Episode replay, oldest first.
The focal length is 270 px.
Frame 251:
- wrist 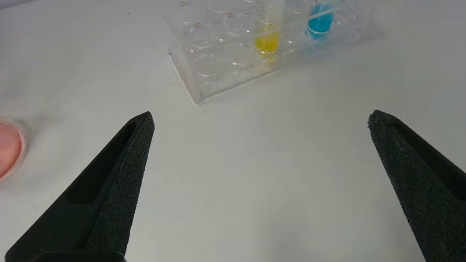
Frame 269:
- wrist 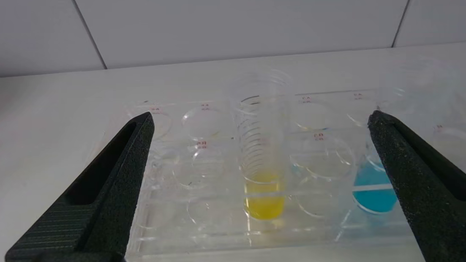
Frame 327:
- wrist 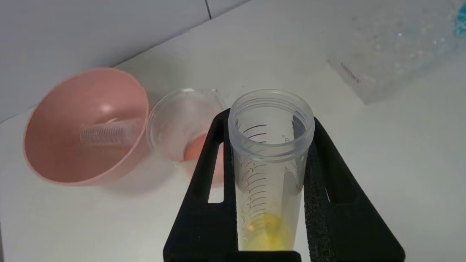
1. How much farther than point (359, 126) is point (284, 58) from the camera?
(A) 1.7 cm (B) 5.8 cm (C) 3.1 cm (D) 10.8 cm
B
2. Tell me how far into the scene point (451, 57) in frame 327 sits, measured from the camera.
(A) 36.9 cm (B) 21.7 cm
A
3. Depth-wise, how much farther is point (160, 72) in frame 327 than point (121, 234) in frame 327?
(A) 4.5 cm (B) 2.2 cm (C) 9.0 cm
C
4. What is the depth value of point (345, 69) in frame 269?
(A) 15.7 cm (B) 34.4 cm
B
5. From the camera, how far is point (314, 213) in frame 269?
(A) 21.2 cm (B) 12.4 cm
A
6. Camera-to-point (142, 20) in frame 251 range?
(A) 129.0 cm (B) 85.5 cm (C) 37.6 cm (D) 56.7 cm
C
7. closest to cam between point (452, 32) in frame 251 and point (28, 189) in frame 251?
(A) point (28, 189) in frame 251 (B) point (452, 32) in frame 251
A
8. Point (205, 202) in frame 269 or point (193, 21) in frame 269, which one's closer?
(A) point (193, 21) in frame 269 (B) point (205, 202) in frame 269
B
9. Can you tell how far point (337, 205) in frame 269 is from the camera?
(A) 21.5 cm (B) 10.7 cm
A
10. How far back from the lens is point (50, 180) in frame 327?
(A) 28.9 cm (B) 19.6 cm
A
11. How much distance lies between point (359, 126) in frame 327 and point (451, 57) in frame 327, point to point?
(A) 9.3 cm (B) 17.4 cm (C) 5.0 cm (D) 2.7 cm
B
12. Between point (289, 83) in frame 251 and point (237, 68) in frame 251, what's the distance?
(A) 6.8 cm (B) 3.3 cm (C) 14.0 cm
A
